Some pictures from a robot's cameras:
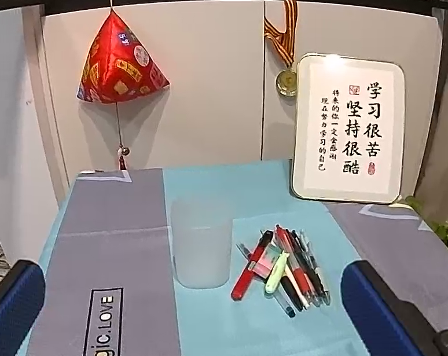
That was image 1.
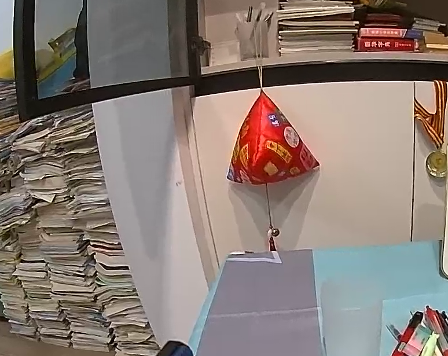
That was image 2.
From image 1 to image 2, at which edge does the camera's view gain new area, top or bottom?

top

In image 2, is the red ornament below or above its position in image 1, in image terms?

below

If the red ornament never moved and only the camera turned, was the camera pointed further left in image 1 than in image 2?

no

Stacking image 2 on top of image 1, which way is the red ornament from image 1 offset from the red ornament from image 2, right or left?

left

